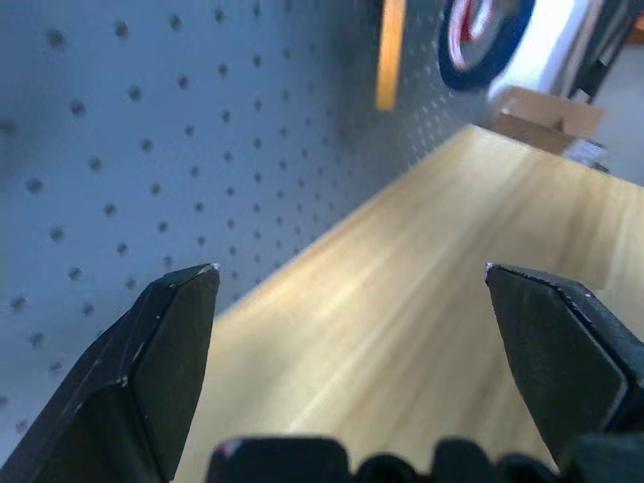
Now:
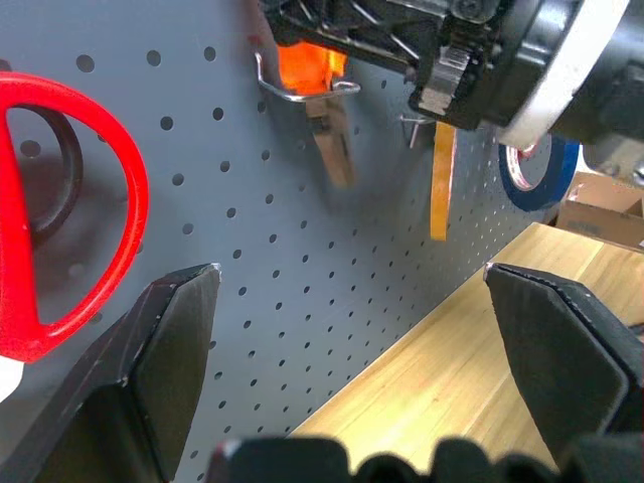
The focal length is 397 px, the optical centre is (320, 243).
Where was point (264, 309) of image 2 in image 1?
[177, 176]
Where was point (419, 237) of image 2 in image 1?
[355, 118]
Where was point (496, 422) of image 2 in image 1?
[421, 303]
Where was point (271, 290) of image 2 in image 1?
[185, 153]
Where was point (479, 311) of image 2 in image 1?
[411, 204]
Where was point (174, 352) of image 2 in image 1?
on the gripper
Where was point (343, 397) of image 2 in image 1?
[272, 284]
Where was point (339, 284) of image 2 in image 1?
[267, 158]
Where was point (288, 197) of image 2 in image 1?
[201, 34]
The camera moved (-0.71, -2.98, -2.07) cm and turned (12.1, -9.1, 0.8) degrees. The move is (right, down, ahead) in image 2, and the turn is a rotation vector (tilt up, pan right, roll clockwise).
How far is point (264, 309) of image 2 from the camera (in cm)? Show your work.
Match in image 1: (177, 176)
Lens distortion: small
Corrected for the turn = (177, 176) rotated by (-12.1, 9.1, -0.8) degrees = (246, 263)
Disparity in y = 263 - 309 = -46 px
Pixels from centre = 263 - 243 = 20 px
Depth = (focal length × move down - pixels from centre × move ahead) / disparity = (397 × (-2.98) - 20 × (-2.07)) / (-46) = (-1183.06 - (-41.4)) / (-46) = -1141.66 / (-46) = 24.8 cm
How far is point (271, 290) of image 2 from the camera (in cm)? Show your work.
Match in image 1: (185, 153)
Lens distortion: small
Corrected for the turn = (185, 153) rotated by (-12.1, 9.1, -0.8) degrees = (254, 242)
Disparity in y = 242 - 290 = -48 px
Pixels from centre = 242 - 243 = -1 px
Depth = (focal length × move down - pixels from centre × move ahead) / disparity = (397 × (-2.98) - (-1) × (-2.07)) / (-48) = (-1183.06 - 2.07) / (-48) = -1185.13 / (-48) = 24.7 cm
